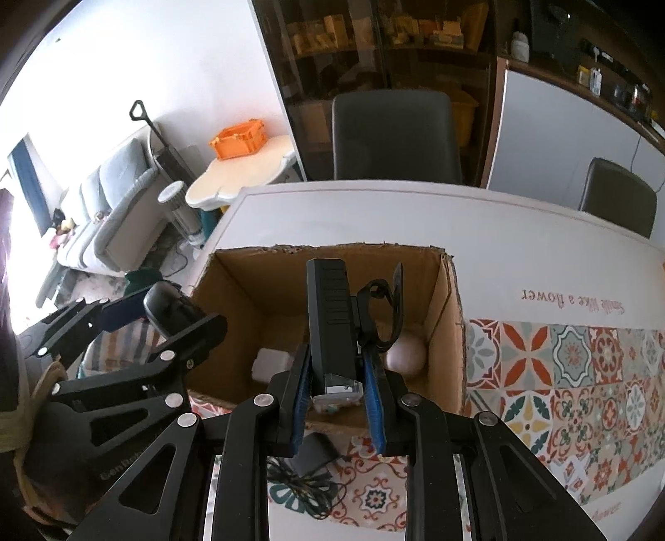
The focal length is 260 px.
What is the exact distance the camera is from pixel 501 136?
65.0 cm

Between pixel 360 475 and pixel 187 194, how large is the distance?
141.5 cm

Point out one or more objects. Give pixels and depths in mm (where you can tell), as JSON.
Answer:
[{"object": "box", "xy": [232, 300], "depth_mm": 280}, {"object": "white block", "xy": [269, 364], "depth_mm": 282}, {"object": "black bar-shaped bike light", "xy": [332, 316], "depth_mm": 112}, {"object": "patterned table runner", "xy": [582, 375]}]

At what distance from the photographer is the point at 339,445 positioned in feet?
0.85

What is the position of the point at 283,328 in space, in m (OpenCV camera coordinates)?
(-0.073, 0.057, 0.341)

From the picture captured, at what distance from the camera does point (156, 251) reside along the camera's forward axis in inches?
67.24

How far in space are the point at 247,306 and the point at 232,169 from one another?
115.7 cm

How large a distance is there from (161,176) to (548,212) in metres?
2.13

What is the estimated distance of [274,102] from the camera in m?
1.12

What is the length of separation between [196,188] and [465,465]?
1.47 meters

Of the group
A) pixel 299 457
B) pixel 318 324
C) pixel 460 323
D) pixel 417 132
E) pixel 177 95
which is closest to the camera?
pixel 318 324

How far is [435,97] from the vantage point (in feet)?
1.82

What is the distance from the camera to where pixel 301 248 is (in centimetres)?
22.6

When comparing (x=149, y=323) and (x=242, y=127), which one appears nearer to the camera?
(x=149, y=323)

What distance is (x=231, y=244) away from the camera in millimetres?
474

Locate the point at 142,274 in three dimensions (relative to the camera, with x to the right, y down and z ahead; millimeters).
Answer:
(-387, -25, 404)

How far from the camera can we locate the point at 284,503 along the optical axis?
22.4cm

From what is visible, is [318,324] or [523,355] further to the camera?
[523,355]
